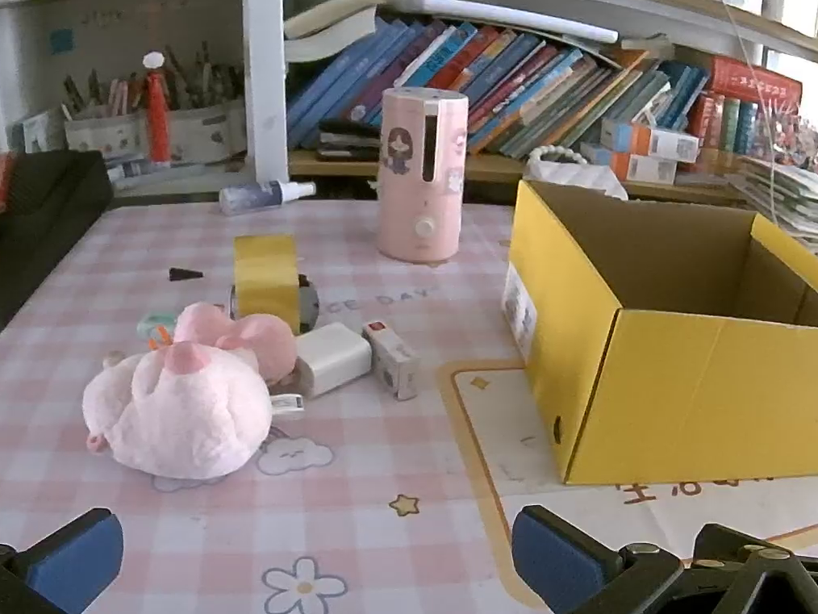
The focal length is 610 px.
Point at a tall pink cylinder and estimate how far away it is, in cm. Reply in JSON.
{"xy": [422, 121], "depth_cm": 49.9}
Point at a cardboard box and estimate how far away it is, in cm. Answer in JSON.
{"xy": [686, 340], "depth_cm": 26.6}
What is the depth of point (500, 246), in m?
0.620
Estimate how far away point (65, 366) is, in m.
0.431
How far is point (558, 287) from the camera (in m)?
0.354
